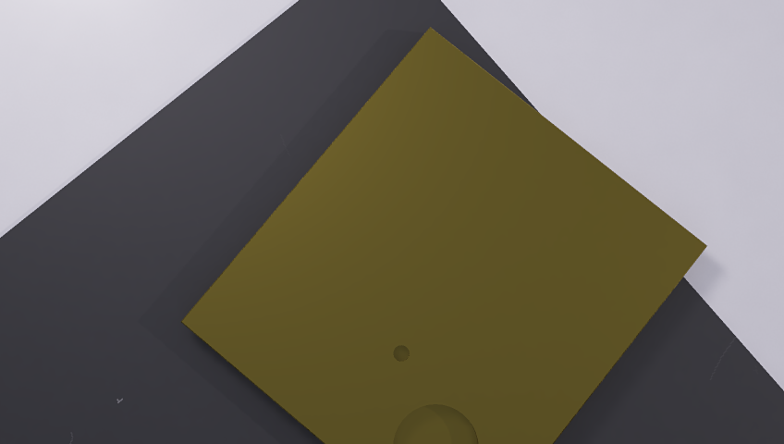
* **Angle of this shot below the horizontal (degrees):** 83°
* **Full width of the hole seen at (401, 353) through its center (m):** 0.007 m
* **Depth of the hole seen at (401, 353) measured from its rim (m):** 0.003 m
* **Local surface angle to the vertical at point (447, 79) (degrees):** 90°
